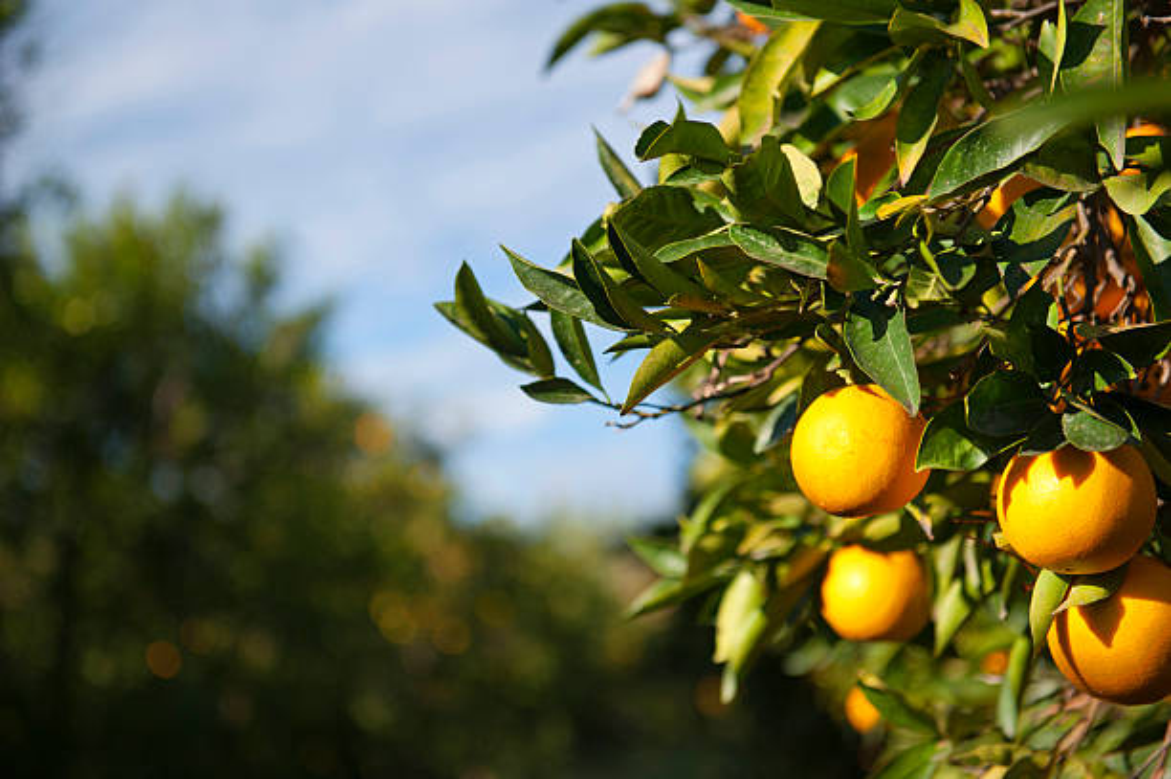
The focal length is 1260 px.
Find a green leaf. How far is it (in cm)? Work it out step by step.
Position in the image: (921, 113)
Endpoints: (900, 180), (940, 54)
Size in the image = sqrt((940 - 900)^2 + (180 - 54)^2) = 132 px
Physical size ≈ 6.7 cm
Distance from the camera = focal length * physical size / size in the image = 1260 * 6.7 / 132 = 64.0 cm
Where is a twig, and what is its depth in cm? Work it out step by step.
Position in the image: (705, 393)
Endpoints: (607, 425), (800, 347)
Size in the image = sqrt((800 - 607)^2 + (425 - 347)^2) = 208 px
Physical size ≈ 12.2 cm
Distance from the camera = focal length * physical size / size in the image = 1260 * 12.2 / 208 = 73.9 cm
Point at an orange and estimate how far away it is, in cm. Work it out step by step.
Position in the image: (1078, 508)
Endpoints: (997, 513), (1154, 504)
Size in the image = sqrt((1154 - 997)^2 + (513 - 504)^2) = 157 px
Physical size ≈ 7.0 cm
Distance from the camera = focal length * physical size / size in the image = 1260 * 7.0 / 157 = 56.2 cm
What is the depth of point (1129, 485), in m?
0.559
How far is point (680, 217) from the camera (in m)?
0.624
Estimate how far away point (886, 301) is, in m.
0.588
